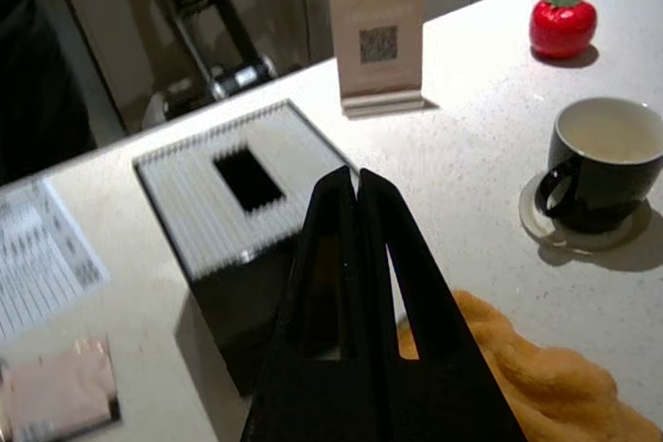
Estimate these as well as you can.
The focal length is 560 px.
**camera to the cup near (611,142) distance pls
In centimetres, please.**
Close to 48.0 cm.

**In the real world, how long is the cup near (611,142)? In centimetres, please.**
11.8 cm, roughly.

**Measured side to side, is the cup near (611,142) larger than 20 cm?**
Nope.

